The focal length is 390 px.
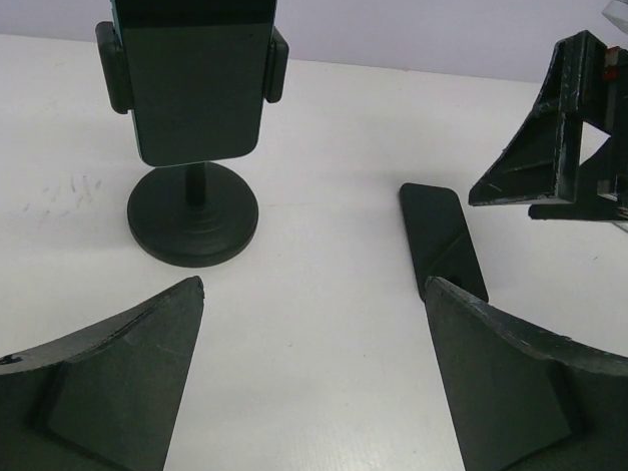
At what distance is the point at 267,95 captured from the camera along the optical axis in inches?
8.68

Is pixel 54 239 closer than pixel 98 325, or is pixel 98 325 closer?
pixel 98 325

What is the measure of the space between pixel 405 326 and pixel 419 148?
9.74 inches

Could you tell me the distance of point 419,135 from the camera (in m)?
0.51

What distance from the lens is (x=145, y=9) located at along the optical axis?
16.4 centimetres

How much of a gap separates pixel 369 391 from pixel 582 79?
25.2 cm

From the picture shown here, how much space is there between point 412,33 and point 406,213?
0.30 m

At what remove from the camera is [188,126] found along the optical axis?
0.22m

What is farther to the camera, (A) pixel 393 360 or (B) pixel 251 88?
(A) pixel 393 360

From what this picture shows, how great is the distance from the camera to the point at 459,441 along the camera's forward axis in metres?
0.11

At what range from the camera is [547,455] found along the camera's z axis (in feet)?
0.23

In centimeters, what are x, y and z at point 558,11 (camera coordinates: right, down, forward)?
(36.6, -33.5, 58.3)

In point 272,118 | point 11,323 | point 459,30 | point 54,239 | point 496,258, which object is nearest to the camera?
point 11,323

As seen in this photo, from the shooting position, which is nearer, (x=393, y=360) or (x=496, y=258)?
(x=393, y=360)

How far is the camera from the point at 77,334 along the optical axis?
9.2cm

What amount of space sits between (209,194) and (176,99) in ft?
0.50

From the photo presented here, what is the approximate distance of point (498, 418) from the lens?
0.287 feet

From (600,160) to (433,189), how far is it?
0.16 m

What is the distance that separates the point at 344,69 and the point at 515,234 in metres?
0.32

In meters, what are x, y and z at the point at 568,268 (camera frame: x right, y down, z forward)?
(0.287, 0.037, 0.436)

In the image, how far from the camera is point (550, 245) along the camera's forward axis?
1.481 ft

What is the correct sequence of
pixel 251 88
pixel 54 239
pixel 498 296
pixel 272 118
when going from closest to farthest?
1. pixel 251 88
2. pixel 54 239
3. pixel 498 296
4. pixel 272 118

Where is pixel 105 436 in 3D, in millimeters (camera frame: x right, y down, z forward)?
(-44, 42, 81)
